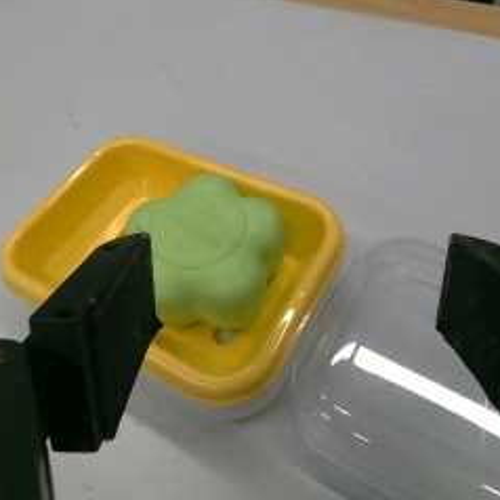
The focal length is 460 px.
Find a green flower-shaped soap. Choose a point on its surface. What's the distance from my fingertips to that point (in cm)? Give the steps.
Where the fingertips would meet: at (293, 274), depth ≈ 11.2 cm
Green flower-shaped soap: at (217, 232), depth ≈ 17.2 cm
Ahead = object depth − fingertip depth = 17.2 − 11.2 = 6.0 cm
Right of the fingertips ≈ -2.4 cm
Down from the fingertips ≈ -1.2 cm
Total distance = √(ahead² + right² + down²) = √(6.0² + (-2.4)² + (-1.2)²) = 6.6 cm
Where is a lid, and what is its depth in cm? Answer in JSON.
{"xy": [398, 421], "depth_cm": 16.9}
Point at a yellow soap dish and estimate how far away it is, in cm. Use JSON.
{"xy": [55, 232], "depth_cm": 20.7}
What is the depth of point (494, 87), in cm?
27.2
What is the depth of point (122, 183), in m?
0.23
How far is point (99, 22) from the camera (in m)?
0.36
